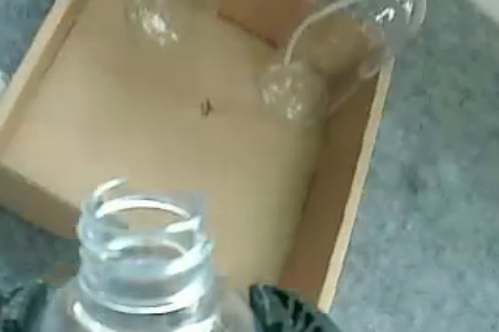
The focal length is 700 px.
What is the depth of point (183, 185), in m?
0.33
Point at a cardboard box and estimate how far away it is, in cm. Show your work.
Position in the image: (99, 106)
Edges: (38, 34), (357, 202)
Apparent size = sqrt((357 - 38)^2 + (202 - 34)^2) = 361 px
Physical size: about 15.4 cm
Distance = focal length * physical size / apparent size = 700 * 15.4 / 361 = 29.9 cm
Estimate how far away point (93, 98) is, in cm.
32.8
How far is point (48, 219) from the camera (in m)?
0.29
